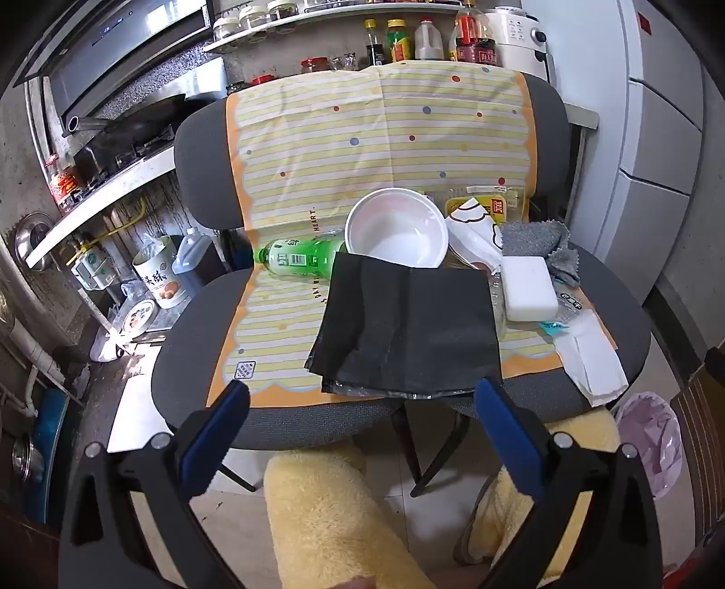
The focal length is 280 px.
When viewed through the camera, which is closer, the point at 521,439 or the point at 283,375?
the point at 521,439

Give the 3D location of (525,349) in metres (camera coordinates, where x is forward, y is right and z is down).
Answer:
(0.310, 0.209, 0.055)

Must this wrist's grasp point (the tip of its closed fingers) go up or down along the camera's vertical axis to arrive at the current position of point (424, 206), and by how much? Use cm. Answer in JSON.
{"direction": "up", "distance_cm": 18.3}

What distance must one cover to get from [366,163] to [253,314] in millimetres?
315

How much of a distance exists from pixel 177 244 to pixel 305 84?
98.6 centimetres

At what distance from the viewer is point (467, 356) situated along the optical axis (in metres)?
0.277

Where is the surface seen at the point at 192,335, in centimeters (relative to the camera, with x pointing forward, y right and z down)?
(41.1, -28.7, 5.0)

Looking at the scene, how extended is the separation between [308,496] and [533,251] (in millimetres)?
485

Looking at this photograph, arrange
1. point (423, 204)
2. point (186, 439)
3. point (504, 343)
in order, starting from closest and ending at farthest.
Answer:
point (186, 439), point (504, 343), point (423, 204)

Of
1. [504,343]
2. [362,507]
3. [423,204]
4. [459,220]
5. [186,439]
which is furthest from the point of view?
[459,220]

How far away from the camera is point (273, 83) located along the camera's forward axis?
377 millimetres

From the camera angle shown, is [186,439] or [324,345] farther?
[324,345]

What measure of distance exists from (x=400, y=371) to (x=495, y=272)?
0.731ft

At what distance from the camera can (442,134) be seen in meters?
0.398

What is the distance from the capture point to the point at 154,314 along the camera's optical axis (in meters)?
1.020

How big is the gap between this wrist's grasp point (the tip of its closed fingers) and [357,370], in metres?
0.165

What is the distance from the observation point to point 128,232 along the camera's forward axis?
995mm

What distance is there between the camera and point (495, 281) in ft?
1.261

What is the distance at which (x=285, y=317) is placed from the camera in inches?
16.32

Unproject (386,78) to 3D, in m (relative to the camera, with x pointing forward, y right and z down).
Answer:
(0.352, 0.041, -0.383)

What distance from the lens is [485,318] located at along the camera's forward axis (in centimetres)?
29.6

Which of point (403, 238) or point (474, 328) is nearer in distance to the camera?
point (474, 328)

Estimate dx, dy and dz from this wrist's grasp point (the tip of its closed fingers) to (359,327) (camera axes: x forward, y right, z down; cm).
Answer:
(18.6, -0.3, -1.1)

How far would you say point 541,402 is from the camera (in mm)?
262

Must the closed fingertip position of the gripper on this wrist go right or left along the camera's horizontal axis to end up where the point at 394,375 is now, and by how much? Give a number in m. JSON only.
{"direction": "right", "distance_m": 0.035}

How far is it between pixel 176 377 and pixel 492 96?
72.1cm

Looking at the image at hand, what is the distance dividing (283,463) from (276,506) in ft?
0.189
